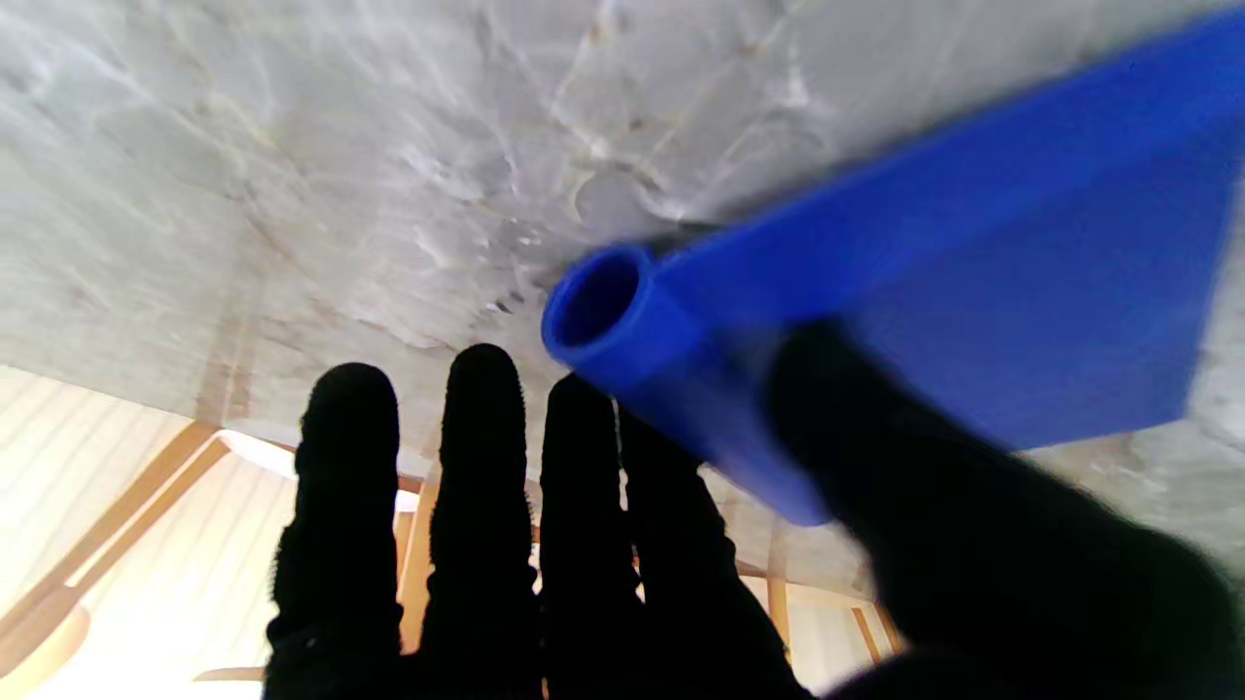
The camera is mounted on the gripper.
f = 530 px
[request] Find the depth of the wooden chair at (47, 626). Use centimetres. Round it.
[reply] 24 centimeters.
